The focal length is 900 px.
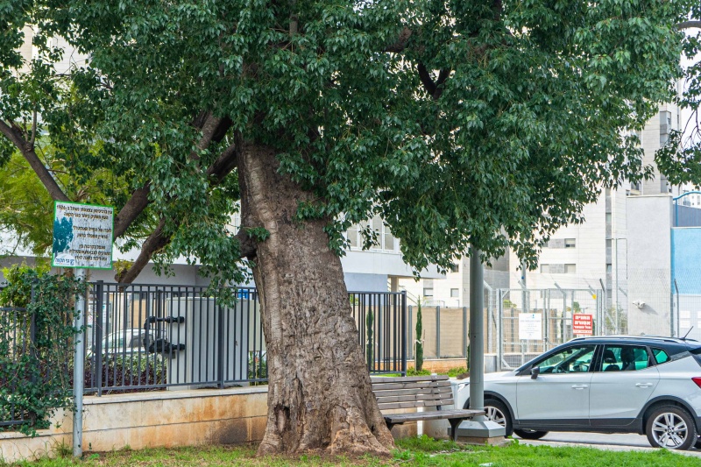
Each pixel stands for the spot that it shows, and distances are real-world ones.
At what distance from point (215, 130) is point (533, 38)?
4.48m

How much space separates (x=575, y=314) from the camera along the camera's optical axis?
22.7 m

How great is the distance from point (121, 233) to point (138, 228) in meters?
2.71

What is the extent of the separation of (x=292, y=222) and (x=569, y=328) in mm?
16139

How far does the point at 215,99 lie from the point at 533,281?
62006 millimetres

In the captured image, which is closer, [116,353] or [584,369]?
[116,353]

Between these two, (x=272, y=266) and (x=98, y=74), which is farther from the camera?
(x=98, y=74)

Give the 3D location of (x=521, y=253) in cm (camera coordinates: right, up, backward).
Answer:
(232, -27, -1220)

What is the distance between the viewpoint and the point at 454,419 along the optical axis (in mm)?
12711

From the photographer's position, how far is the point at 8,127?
557 inches

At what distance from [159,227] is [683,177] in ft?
26.8

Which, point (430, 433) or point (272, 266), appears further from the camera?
point (430, 433)

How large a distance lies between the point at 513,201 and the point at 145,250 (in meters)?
6.06

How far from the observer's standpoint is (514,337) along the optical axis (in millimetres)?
25000

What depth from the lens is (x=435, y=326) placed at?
1287 inches

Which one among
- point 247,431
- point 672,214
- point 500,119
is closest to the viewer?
point 500,119

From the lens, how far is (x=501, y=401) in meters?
14.7

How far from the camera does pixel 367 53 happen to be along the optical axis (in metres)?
10.2

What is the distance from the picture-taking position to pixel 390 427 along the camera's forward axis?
1209 centimetres

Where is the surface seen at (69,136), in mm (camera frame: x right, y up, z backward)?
(-4506, 1561, -14477)

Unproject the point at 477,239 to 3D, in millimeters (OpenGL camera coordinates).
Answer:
(1552, -75, -11062)

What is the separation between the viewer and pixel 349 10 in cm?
1019

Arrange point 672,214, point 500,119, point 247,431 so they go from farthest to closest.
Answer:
point 672,214 > point 247,431 > point 500,119
